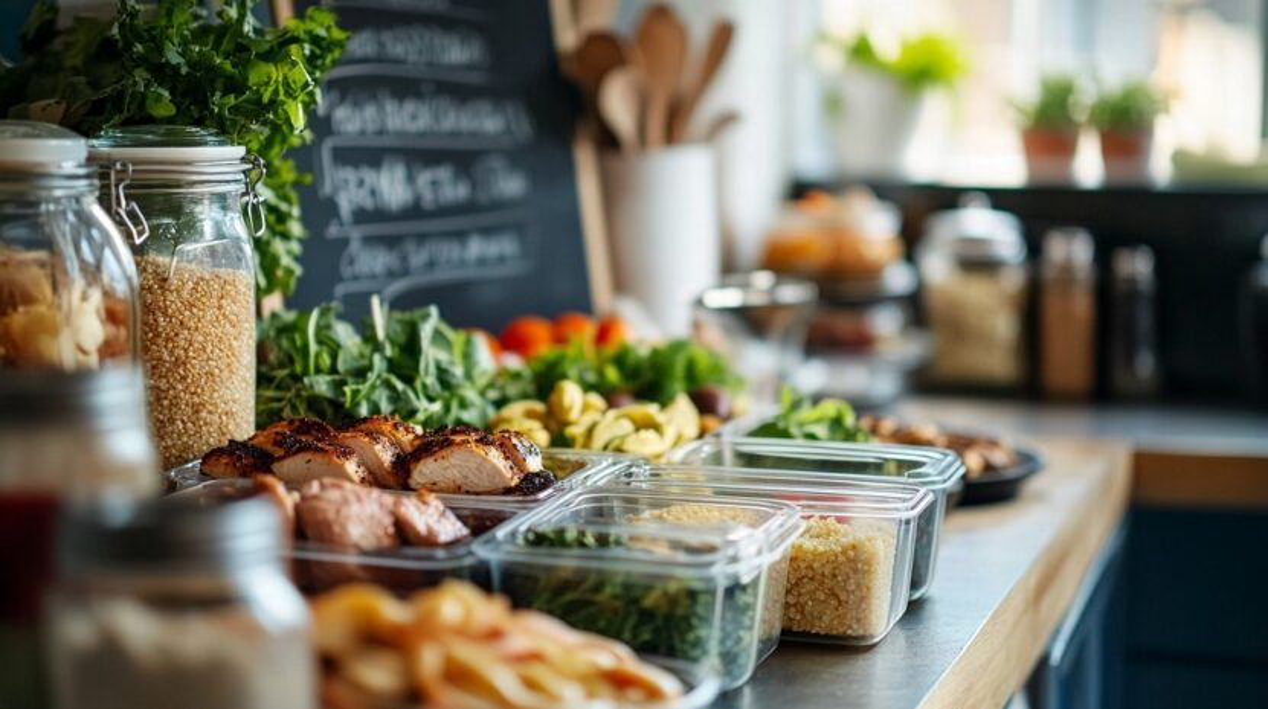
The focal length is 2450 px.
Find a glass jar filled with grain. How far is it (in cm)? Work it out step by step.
Location: (189, 276)
Endpoints: (171, 127), (211, 447)
Apparent span = sqrt((211 - 171)**2 + (447 - 127)**2) = 322 px
Real span ~ 16.5 cm
Depth = focal length * real span / apparent span = 2450 * 16.5 / 322 = 125.5 cm
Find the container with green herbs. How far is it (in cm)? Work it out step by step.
Location: (653, 571)
Endpoints: (476, 546), (782, 589)
Apparent span = sqrt((782 - 476)**2 + (589 - 546)**2) = 309 px
Real span ~ 13.8 cm
Depth = focal length * real span / apparent span = 2450 * 13.8 / 309 = 109.4 cm
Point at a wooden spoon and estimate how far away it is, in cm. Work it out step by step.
Location: (701, 80)
Endpoints: (670, 141), (728, 22)
Apparent span = sqrt((728 - 670)**2 + (141 - 22)**2) = 132 px
Real span ~ 10.7 cm
Depth = focal length * real span / apparent span = 2450 * 10.7 / 132 = 198.6 cm
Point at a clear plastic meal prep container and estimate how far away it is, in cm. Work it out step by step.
Location: (551, 462)
Endpoints: (171, 485), (643, 462)
Apparent span = sqrt((643 - 171)**2 + (485 - 462)**2) = 473 px
Real span ~ 25.1 cm
Depth = focal length * real span / apparent span = 2450 * 25.1 / 473 = 130.0 cm
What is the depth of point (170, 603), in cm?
90.7
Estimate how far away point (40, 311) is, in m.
1.108
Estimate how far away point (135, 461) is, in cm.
96.2
